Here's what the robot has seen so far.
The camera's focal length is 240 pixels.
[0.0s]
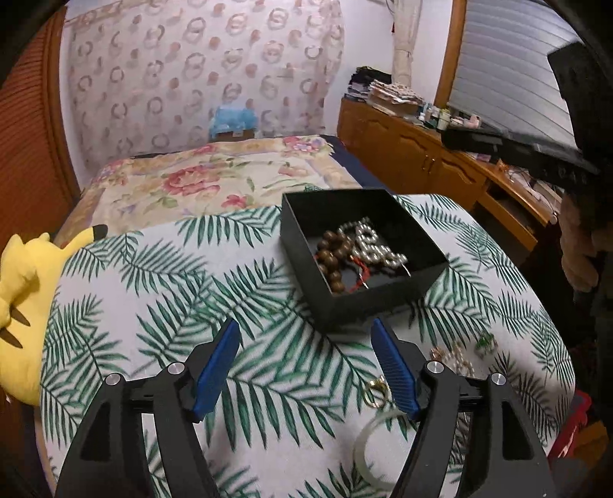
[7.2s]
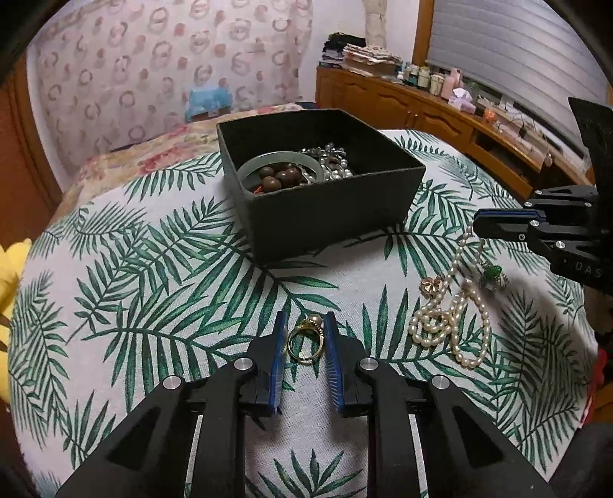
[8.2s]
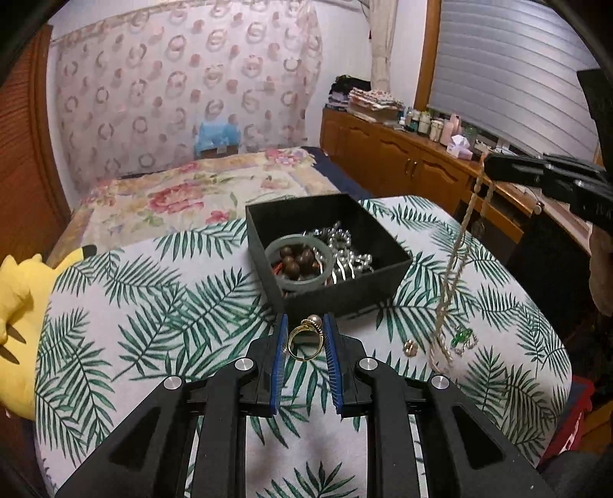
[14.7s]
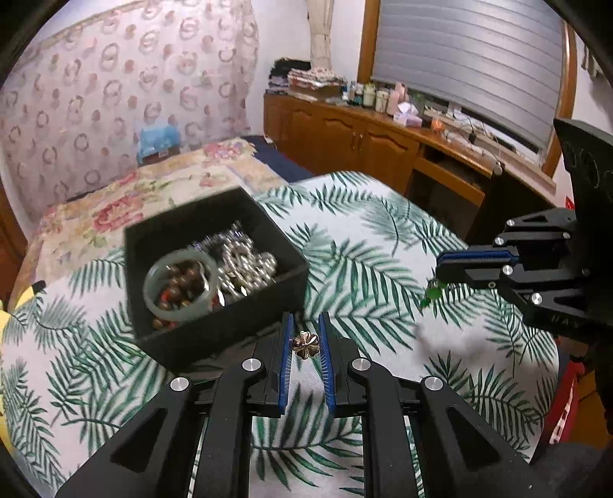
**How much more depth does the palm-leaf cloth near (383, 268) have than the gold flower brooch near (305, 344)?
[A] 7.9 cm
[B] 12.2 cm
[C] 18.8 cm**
[B]

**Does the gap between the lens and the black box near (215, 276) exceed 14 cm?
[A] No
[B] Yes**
[B]

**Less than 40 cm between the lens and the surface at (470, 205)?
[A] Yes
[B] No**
[B]

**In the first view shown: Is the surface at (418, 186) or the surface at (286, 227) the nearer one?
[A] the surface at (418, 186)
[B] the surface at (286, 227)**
[B]

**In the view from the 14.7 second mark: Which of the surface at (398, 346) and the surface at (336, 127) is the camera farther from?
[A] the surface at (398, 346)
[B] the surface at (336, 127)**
[B]

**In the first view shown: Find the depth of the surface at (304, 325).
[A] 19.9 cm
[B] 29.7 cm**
[A]

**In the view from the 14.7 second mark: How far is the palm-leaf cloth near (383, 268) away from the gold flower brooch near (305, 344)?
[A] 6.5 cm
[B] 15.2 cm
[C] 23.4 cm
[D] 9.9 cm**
[B]

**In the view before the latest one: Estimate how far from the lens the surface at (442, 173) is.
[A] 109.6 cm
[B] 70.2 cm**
[A]

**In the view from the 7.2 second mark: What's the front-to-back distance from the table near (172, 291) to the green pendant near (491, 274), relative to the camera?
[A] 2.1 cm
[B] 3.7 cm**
[A]

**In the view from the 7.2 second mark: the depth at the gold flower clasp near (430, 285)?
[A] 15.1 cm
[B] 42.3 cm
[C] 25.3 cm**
[A]

